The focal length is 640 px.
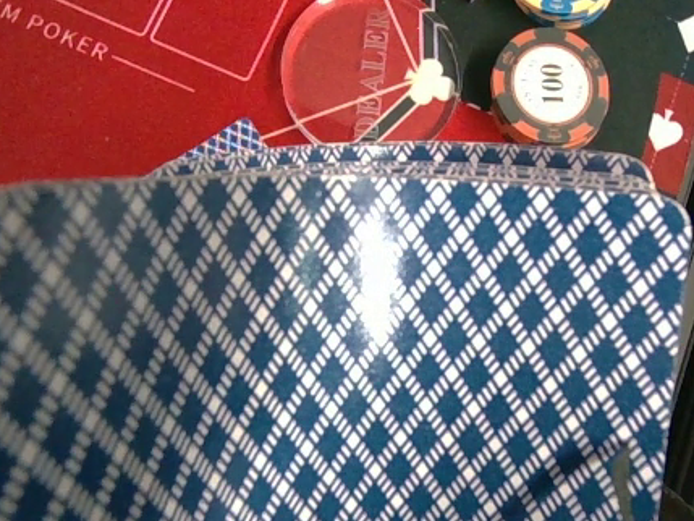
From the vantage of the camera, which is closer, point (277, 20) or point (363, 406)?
point (363, 406)

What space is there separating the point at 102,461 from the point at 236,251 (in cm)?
2.0

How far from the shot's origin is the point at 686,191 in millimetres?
221

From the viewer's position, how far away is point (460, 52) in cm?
21.4

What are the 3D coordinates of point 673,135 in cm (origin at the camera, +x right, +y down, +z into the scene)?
(11.9, -4.5, 21.9)

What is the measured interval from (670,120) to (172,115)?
175mm

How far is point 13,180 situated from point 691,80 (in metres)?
0.236

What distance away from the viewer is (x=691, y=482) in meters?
0.215

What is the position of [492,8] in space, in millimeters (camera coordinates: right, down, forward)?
(52, -89, 217)

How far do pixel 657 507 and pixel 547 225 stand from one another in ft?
0.086

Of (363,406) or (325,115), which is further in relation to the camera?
(325,115)

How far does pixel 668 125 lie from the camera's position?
21.9cm

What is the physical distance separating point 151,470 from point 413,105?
0.573 feet

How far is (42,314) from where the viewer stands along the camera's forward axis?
0.049 meters

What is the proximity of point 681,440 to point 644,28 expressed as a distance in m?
0.150

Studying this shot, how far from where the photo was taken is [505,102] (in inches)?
7.85

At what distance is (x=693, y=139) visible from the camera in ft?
0.722

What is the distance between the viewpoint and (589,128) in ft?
0.657

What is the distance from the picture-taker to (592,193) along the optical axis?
2.04 inches

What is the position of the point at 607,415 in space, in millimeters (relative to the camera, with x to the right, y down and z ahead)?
(22, 13, 54)

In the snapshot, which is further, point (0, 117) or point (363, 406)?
point (0, 117)
